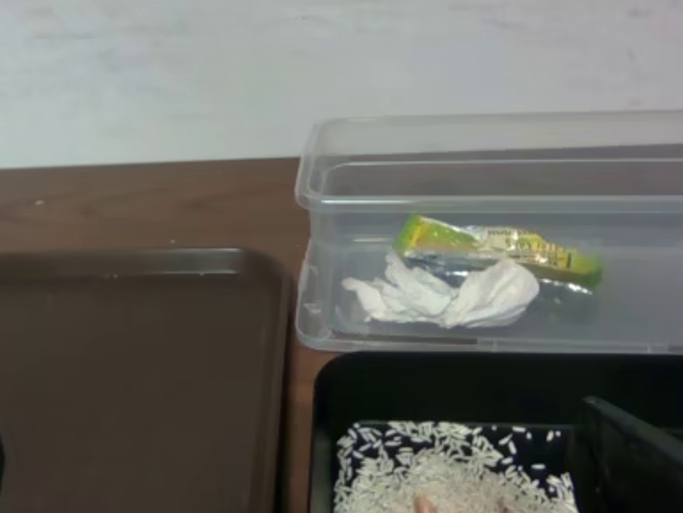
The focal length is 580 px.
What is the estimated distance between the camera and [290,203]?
0.53m

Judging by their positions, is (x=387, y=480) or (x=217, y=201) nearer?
(x=387, y=480)

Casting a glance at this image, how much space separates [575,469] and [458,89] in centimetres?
53.4

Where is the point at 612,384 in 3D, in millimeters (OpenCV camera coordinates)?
(131, 62, 300)

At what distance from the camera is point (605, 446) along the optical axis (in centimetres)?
9.2

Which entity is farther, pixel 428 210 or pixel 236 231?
pixel 236 231

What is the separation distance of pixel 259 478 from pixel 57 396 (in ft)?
0.45

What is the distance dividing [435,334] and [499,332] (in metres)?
0.04

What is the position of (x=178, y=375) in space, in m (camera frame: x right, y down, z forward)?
(-0.098, 0.071, 0.338)

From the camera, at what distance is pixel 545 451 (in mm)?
295

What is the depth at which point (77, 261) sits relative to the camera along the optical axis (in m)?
0.43

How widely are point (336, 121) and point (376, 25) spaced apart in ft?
0.33

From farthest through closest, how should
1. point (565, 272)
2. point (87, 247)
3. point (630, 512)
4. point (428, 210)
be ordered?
1. point (87, 247)
2. point (428, 210)
3. point (565, 272)
4. point (630, 512)

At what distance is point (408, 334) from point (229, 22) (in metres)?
0.36

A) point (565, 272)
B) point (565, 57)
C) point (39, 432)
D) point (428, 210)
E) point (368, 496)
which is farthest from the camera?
point (565, 57)

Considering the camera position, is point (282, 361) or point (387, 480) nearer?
point (387, 480)

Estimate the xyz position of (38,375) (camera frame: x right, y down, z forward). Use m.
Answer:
(-0.187, 0.074, 0.337)

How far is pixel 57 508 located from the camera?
0.26 metres

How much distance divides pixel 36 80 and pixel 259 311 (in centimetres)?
38.4

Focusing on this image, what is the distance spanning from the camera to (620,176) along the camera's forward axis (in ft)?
1.83

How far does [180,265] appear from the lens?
43.4cm

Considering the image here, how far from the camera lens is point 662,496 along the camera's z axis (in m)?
0.08

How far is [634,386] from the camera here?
0.30 meters
